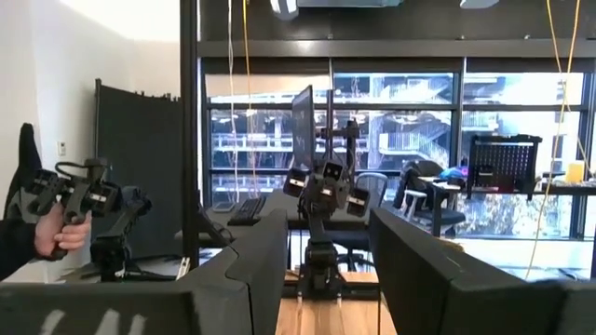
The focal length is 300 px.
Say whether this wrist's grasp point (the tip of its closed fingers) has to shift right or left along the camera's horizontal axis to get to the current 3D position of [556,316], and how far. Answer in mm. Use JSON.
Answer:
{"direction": "right", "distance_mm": 20}

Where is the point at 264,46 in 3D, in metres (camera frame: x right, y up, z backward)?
(-0.458, 1.413, -3.524)

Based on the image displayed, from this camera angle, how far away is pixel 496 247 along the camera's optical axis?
347.9 cm

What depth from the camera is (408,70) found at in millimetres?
3549

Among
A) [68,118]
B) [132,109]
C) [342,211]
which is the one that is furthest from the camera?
[132,109]

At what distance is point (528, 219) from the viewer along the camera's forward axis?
11.548 ft

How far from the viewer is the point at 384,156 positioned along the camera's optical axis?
3.693 metres

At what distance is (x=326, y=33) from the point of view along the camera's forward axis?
3.474 metres

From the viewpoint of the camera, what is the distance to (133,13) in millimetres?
3379

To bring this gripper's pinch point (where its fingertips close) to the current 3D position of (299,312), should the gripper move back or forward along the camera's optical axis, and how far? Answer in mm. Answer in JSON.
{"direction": "forward", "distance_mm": 662}

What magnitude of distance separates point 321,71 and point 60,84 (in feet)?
8.368

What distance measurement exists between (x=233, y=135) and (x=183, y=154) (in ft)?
9.822

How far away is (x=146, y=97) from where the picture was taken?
11.034 feet

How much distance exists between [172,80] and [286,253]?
12.578ft

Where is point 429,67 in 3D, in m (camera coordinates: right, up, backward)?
(1.469, 1.179, -3.531)

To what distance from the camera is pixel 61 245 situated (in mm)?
681

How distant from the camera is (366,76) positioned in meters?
3.585

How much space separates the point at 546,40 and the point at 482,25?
0.720 metres

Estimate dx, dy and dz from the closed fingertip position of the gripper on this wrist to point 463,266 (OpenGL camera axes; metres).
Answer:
(0.023, -0.002, 0.046)

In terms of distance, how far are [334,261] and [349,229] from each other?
341 mm

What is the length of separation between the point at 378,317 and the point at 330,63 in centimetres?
321.6

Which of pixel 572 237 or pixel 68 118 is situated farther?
pixel 572 237

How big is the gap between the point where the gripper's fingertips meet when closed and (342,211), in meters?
1.133

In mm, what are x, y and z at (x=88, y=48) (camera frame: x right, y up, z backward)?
(-2070, 1147, -2882)

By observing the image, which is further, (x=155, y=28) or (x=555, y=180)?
(x=155, y=28)

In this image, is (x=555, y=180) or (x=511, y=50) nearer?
(x=555, y=180)

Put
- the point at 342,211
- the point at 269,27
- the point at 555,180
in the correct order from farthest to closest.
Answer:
1. the point at 269,27
2. the point at 555,180
3. the point at 342,211
